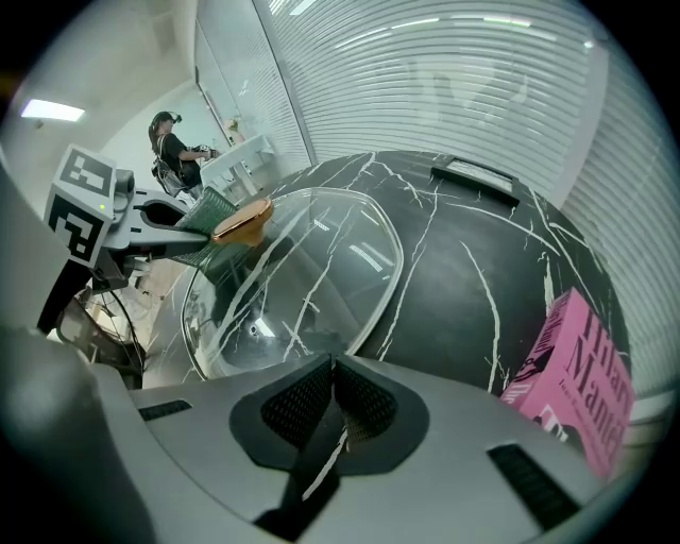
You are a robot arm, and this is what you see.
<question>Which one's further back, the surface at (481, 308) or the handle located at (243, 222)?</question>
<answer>The handle located at (243, 222).</answer>
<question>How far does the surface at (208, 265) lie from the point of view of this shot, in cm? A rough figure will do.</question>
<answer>24 centimeters.</answer>
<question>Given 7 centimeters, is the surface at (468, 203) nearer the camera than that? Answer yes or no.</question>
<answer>No.</answer>
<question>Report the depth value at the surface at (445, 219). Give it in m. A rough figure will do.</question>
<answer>0.17 meters.</answer>
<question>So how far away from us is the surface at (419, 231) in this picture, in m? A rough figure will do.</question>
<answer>0.17 meters.</answer>
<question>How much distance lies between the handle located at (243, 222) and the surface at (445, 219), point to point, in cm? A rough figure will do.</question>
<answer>23 centimeters.</answer>
